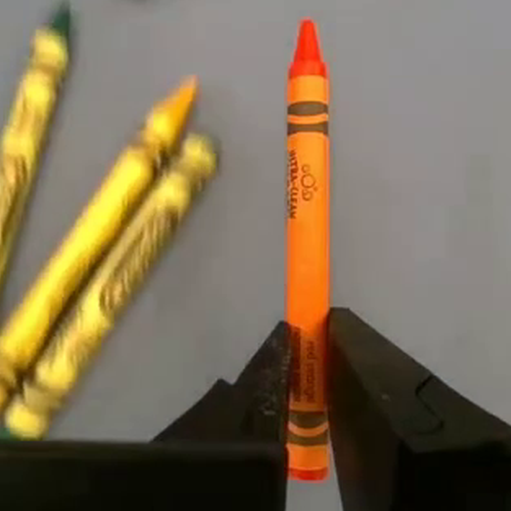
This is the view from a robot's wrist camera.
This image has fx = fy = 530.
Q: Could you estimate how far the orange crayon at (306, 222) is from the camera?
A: 0.102 meters.
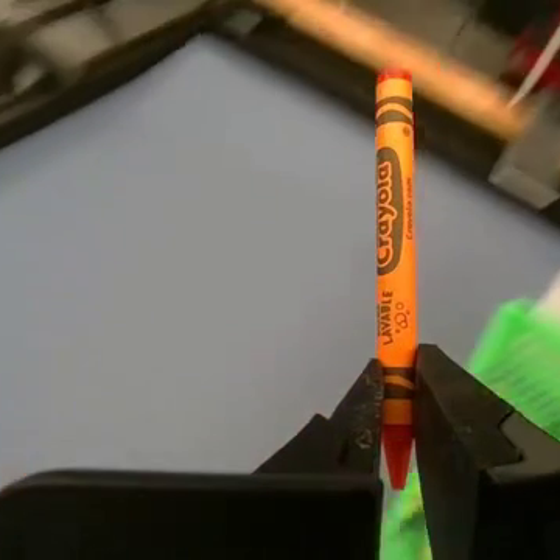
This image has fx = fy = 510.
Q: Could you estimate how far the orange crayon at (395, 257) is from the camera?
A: 0.106 meters.
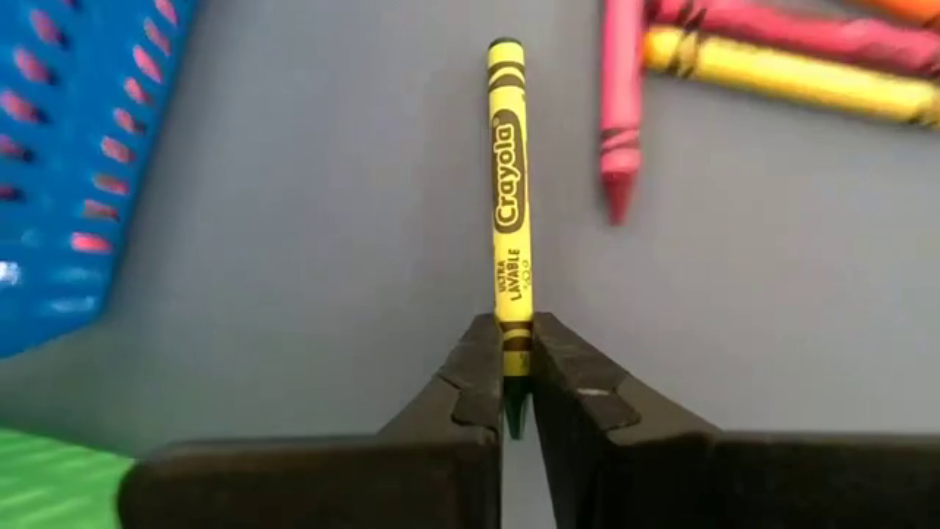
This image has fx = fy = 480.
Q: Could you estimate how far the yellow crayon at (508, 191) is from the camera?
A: 0.105 meters.
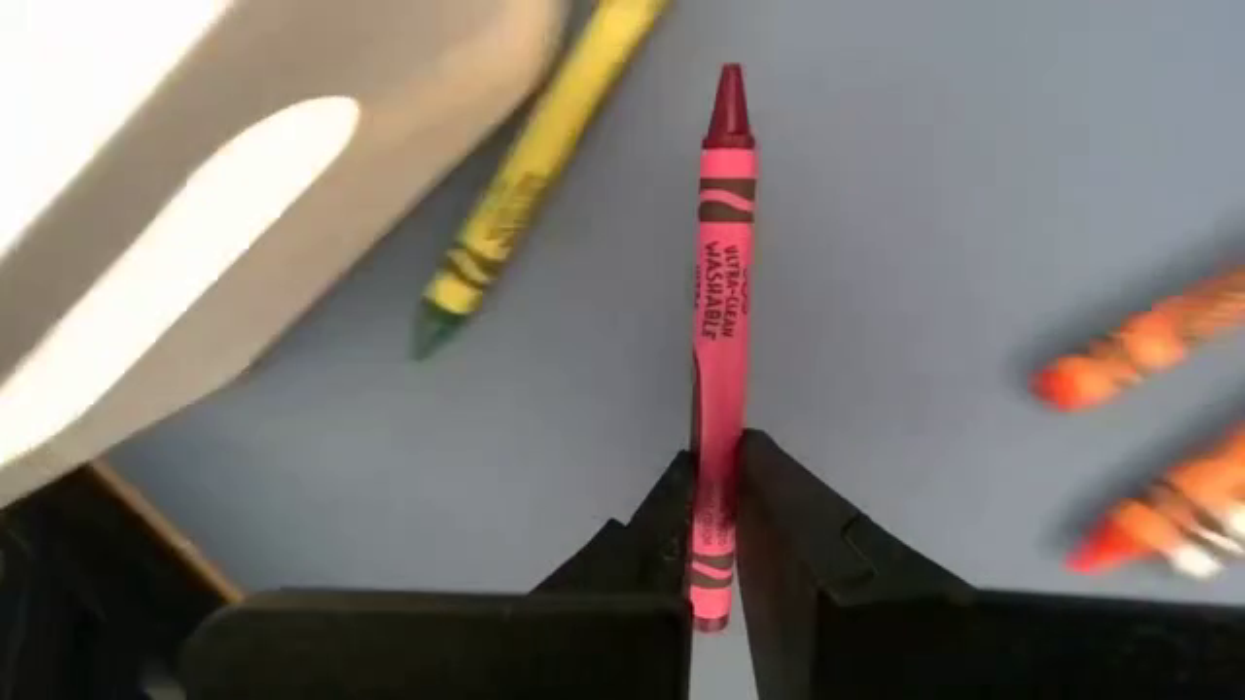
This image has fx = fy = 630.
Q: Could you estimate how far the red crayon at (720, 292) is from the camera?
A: 0.092 meters.
